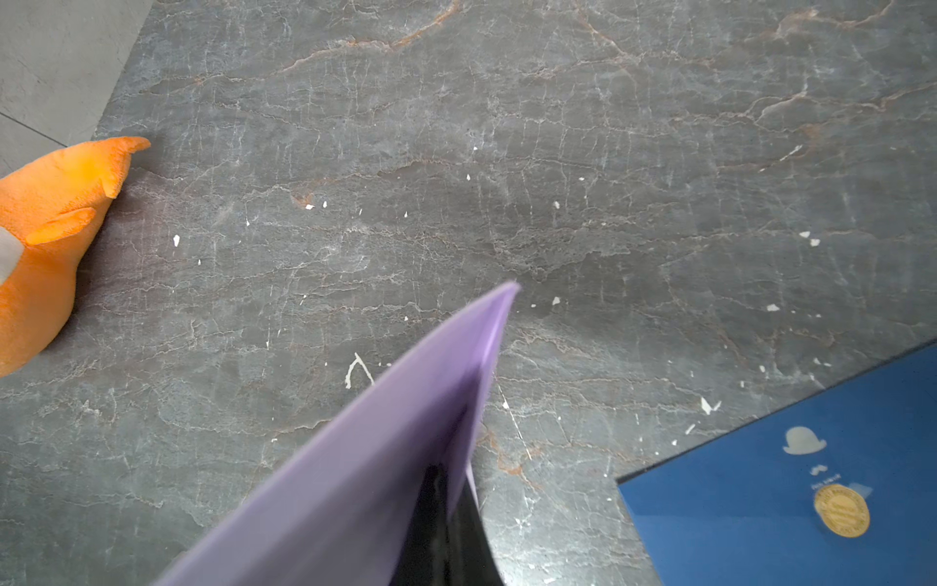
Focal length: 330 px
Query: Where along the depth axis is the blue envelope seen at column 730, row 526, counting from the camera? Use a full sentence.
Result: The blue envelope seen at column 730, row 526 is at a depth of 19.6 cm.
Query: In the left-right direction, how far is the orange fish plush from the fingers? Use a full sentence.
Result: Measured left/right from the fingertips, the orange fish plush sits 30.6 cm to the left.
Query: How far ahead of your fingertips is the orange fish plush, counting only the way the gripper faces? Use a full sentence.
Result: Depth-wise, along the approach, the orange fish plush lies in front of the fingers by 21.1 cm.
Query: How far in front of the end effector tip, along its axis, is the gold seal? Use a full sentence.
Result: Along the gripper's pointing direction, the gold seal lies ahead of the fingertips by 5.9 cm.
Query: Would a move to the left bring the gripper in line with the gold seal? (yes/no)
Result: no
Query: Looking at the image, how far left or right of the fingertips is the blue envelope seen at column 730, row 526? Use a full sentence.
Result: The side offset from the fingertips to the blue envelope seen at column 730, row 526 works out to 16.6 cm to the right.
